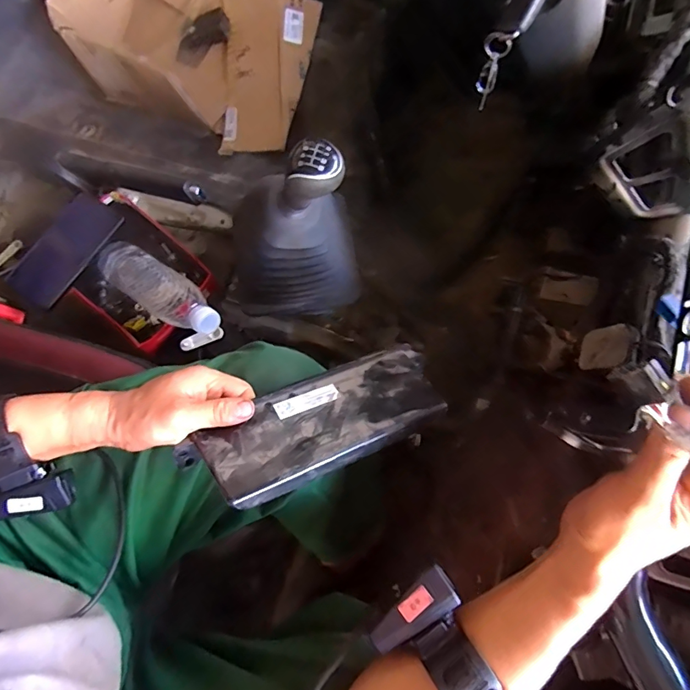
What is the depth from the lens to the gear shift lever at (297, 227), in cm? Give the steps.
Opposite edges: (301, 140), (300, 316)
Physical size across the line of sight ≈ 19.5 cm
Size in pixels = sqrt((301 - 300)^2 + (316 - 140)^2) = 176 px
Focal length ≈ 440 px
Distance = focal length * physical size / size in pixels = 440 * 19.5 / 176 = 48.8 cm
